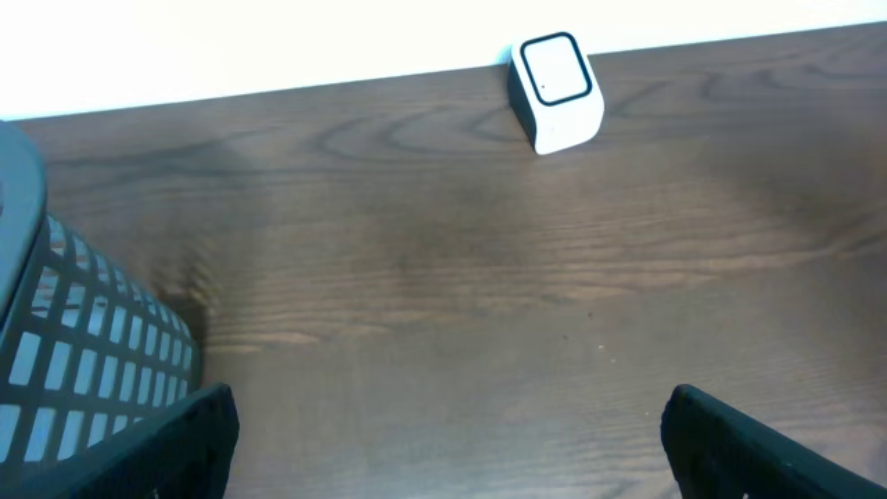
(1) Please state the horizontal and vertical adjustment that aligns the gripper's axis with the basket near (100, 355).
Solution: Left: 224 millimeters / down: 116 millimeters
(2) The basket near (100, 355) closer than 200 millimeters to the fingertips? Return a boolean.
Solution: False
